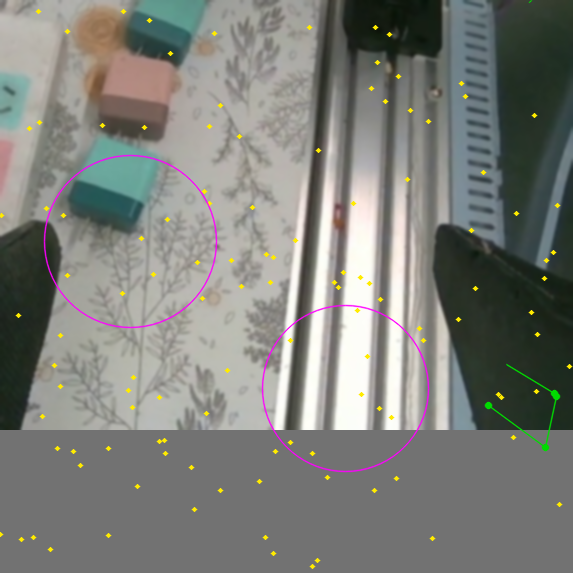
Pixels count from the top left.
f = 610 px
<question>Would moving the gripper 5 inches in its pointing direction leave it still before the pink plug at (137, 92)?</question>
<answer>yep</answer>
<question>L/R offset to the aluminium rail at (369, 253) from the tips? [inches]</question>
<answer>Looks like 3.2 inches to the right.</answer>
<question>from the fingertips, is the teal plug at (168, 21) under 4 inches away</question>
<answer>nope</answer>
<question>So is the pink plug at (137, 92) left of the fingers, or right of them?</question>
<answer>Looks like left.</answer>
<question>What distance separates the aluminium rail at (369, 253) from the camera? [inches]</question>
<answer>The depth is 15.2 inches.</answer>
